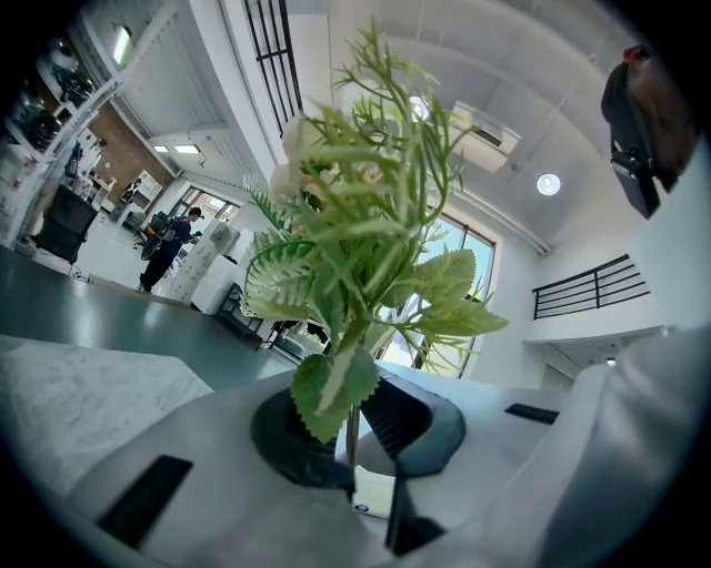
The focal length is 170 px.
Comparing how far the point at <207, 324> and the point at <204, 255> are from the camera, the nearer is the point at <207, 324>.
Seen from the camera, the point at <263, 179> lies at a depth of 2.25 metres.
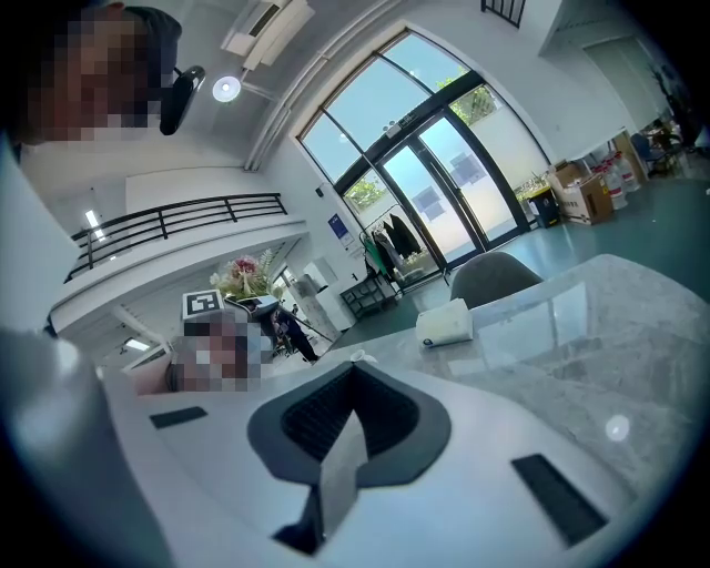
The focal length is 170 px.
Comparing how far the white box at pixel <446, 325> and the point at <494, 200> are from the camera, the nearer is the white box at pixel <446, 325>.
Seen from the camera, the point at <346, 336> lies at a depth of 3.20 metres.
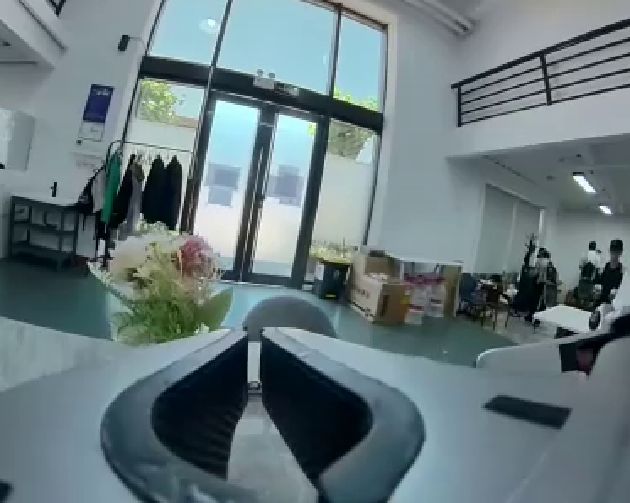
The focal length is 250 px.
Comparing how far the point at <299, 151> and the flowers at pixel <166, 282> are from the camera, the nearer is the flowers at pixel <166, 282>.
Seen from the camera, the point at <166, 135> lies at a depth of 2.56 metres.
